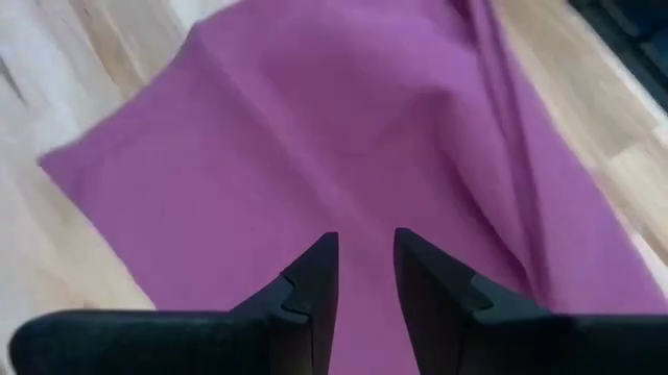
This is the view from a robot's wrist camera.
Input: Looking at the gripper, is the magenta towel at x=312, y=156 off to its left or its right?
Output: left
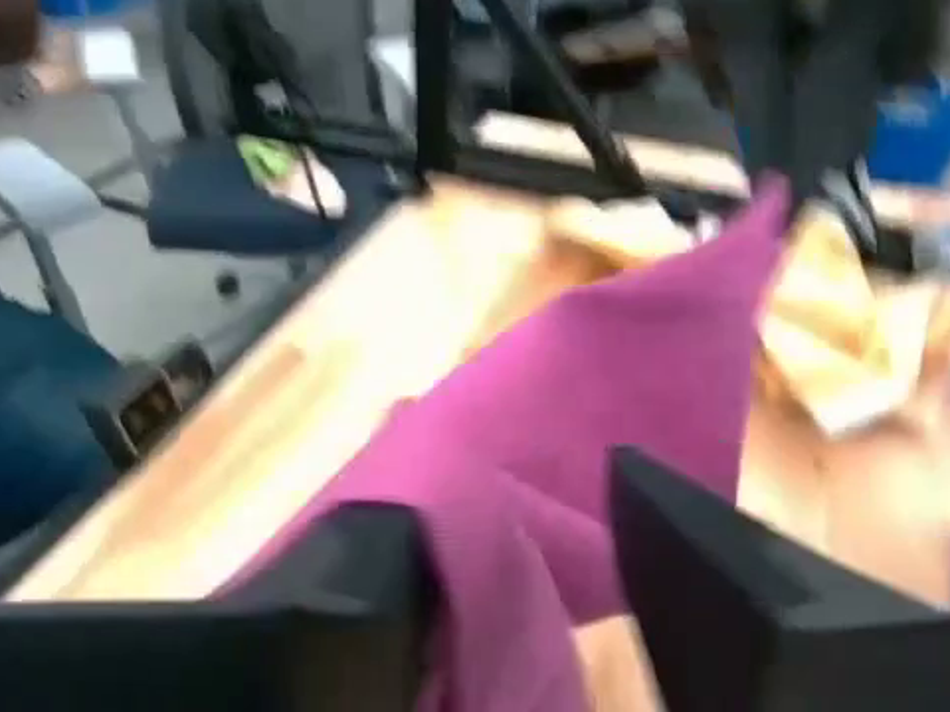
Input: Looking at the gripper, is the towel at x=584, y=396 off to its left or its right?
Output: right
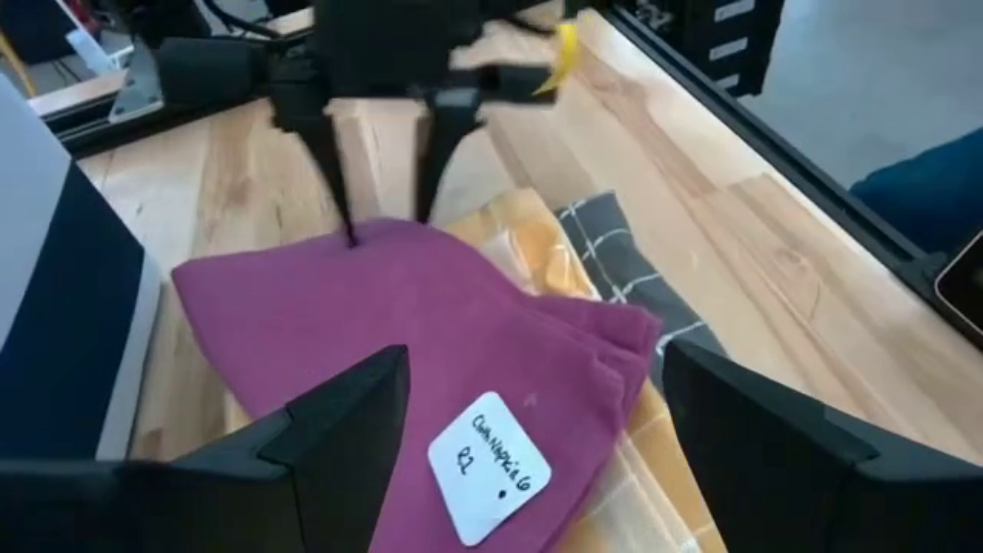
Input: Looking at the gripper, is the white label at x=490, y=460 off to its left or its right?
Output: left
